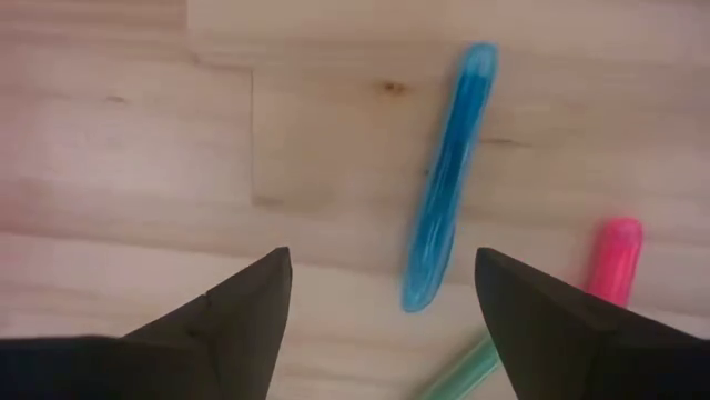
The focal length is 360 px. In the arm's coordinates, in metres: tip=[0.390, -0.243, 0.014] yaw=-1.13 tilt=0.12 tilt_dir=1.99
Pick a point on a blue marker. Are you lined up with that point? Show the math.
Blue marker: at (450, 172)
Spot straight below the gripper: (388, 235)
Gap right in the picture ~ 0.019 m
Gap up in the picture ~ 0.024 m
Picture right, in the arm's axes = (cos(yaw), sin(yaw)) = (cos(-1.13), sin(-1.13)) = (0.427, -0.904)
Picture up, in the arm's axes = (-sin(yaw), cos(yaw)) = (0.904, 0.427)
Move = gap right * picture right + gap up * picture up = 0.019 * (0.427, -0.904) + 0.024 * (0.904, 0.427) = (0.030, -0.007) m
Goal = tip + move = (0.390, -0.243) + (0.030, -0.007) = (0.420, -0.250) m
Length of the move = sqrt(0.030**2 + (-0.007)**2) = 0.031 m
Lined up (within 0.02 m)? 0.031 >= 0.02, so no
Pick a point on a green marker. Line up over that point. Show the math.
Green marker: at (460, 370)
Spot straight below the gripper: (388, 235)
Gap right in the picture ~ 0.031 m
Gap up in the picture ~ -0.058 m
Picture right, in the arm's axes = (cos(yaw), sin(yaw)) = (cos(-1.13), sin(-1.13)) = (0.427, -0.904)
Picture up, in the arm's axes = (-sin(yaw), cos(yaw)) = (0.904, 0.427)
Move = gap right * picture right + gap up * picture up = 0.031 * (0.427, -0.904) + (-0.058) * (0.904, 0.427) = (-0.039, -0.053) m
Goal = tip + move = (0.390, -0.243) + (-0.039, -0.053) = (0.351, -0.296) m
Length of the move = sqrt((-0.039)**2 + (-0.053)**2) = 0.066 m
Lined up already (within 0.02 m)? 0.066 >= 0.02, so no
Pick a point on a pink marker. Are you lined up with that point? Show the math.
Pink marker: at (614, 258)
Spot straight below the gripper: (388, 235)
Gap right in the picture ~ 0.076 m
Gap up in the picture ~ -0.004 m
Picture right, in the arm's axes = (cos(yaw), sin(yaw)) = (cos(-1.13), sin(-1.13)) = (0.427, -0.904)
Picture up, in the arm's axes = (-sin(yaw), cos(yaw)) = (0.904, 0.427)
Move = gap right * picture right + gap up * picture up = 0.076 * (0.427, -0.904) + (-0.004) * (0.904, 0.427) = (0.029, -0.070) m
Goal = tip + move = (0.390, -0.243) + (0.029, -0.070) = (0.419, -0.313) m
Length of the move = sqrt(0.029**2 + (-0.070)**2) = 0.076 m
Lined up (within 0.02 m)? 0.076 >= 0.02, so no
